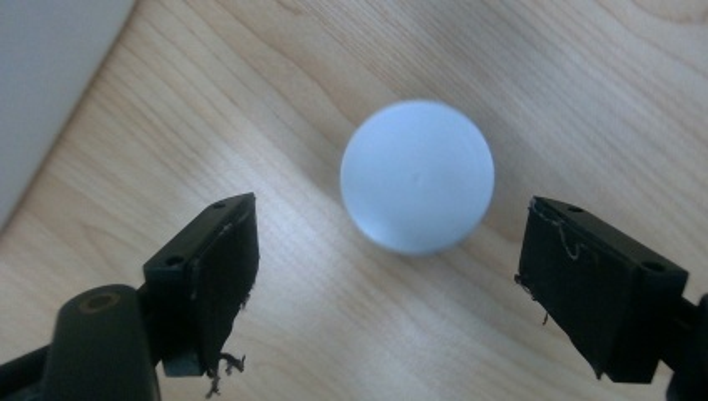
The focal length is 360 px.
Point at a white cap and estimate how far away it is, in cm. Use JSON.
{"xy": [416, 174], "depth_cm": 9.5}
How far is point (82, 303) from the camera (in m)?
0.06
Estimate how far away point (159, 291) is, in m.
0.07
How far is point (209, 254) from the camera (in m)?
0.07
